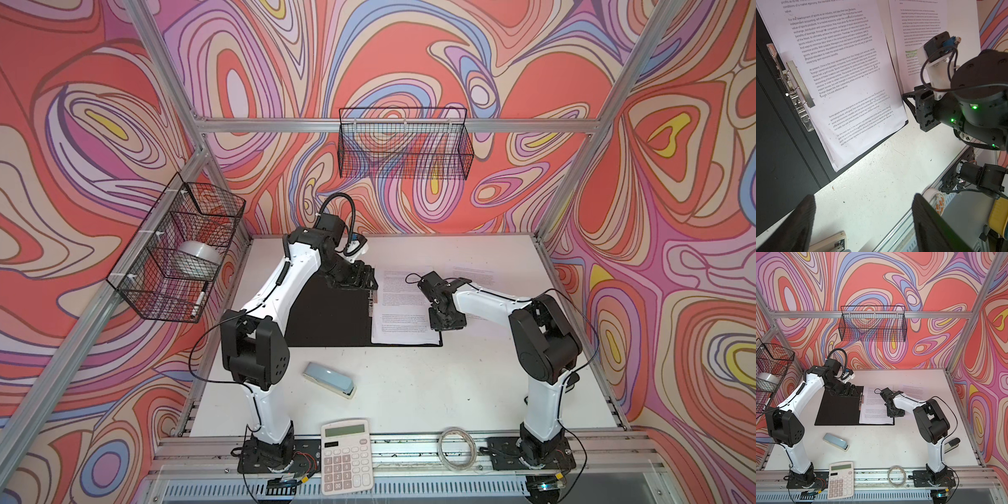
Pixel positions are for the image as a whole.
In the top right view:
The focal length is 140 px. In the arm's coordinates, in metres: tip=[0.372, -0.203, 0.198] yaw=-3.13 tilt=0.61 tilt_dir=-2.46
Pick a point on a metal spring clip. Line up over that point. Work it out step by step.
Metal spring clip: pixel (798, 84)
Where the gripper would land: (810, 144)
Error right in the image ≈ -0.018 m
Error up in the image ≈ 0.094 m
Image right, in the arm's axes = (cos(yaw), sin(yaw)) = (cos(-3.13), sin(-3.13)) = (-1.000, -0.012)
Image up, in the arm's axes = (-sin(yaw), cos(yaw)) = (0.012, -1.000)
Move = error right · image right + error up · image up = -0.018 · (-1.000, -0.012) + 0.094 · (0.012, -1.000) = (0.019, -0.094) m
New position = tip + move = (0.372, -0.203) + (0.019, -0.094) = (0.391, -0.297) m
Distance to move = √(0.019² + (-0.094)²) = 0.096 m
Lined up to begin with (within 0.02 m)? 0.096 ≥ 0.02, so no
